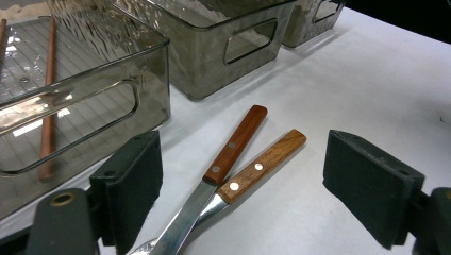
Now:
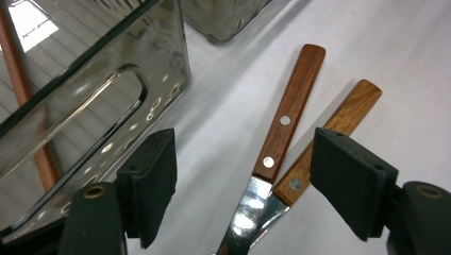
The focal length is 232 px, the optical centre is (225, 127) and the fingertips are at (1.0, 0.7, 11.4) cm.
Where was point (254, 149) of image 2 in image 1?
[209, 166]
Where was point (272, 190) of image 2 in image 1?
[216, 189]
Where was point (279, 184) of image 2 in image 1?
[222, 185]
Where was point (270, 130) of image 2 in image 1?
[222, 150]
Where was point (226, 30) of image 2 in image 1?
[200, 92]
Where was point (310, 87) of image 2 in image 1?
[253, 128]
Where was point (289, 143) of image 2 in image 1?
[235, 161]
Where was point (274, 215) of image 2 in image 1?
[214, 208]
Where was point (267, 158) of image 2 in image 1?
[215, 167]
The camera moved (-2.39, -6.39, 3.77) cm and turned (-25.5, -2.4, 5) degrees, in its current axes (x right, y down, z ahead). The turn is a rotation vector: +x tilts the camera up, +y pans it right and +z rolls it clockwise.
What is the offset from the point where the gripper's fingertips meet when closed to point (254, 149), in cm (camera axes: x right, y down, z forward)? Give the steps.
Match in image 1: (209, 166)
Lens distortion: small
Corrected for the turn = (209, 166) rotated by (25.5, 2.4, -5) degrees = (218, 62)
Disparity in y = 62 − 149 = -87 px
Pixels from centre = 62 − 127 = -65 px
Depth = (focal length × move down − pixels from centre × move ahead) ÷ disparity = (232 × (-6.39) − (-65) × 3.77) ÷ (-87) = (-1482.48 − (-245.05)) ÷ (-87) = -1237.43 ÷ (-87) = 14.2 cm
Right of the camera = (x − centre x) × depth ÷ focal length = (254 − 225) × 14.2 ÷ 232 = 1.8 cm
Down from the camera = (y − centre y) × depth ÷ focal length = (149 − 127) × 14.2 ÷ 232 = 1.3 cm
From the fingertips = (right, down, depth) − fingertips = (1.8, 1.3, 14.2) − (1.0, 0.7, 11.4) = (0.8, 0.6, 2.8) cm
Would the fingertips close on that exact spot? no
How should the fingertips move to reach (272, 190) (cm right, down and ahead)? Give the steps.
Match in image 1: (216, 189)
Lens distortion: small
Corrected for the turn = (216, 189) rotated by (25.5, 2.4, -5) degrees = (227, 84)
Disparity in y = 84 − 190 = -106 px
Pixels from centre = 84 − 127 = -43 px
Depth = (focal length × move down − pixels from centre × move ahead) ÷ disparity = (232 × (-6.39) − (-43) × 3.77) ÷ (-106) = (-1482.48 − (-162.11)) ÷ (-106) = -1320.37 ÷ (-106) = 12.5 cm
Right of the camera = (x − centre x) × depth ÷ focal length = (272 − 225) × 12.5 ÷ 232 = 2.5 cm
Down from the camera = (y − centre y) × depth ÷ focal length = (190 − 127) × 12.5 ÷ 232 = 3.4 cm
From the fingertips = (right, down, depth) − fingertips = (2.5, 3.4, 12.5) − (1.0, 0.7, 11.4) = (1.5, 2.7, 1.1) cm
Would the fingertips close on that exact spot? no
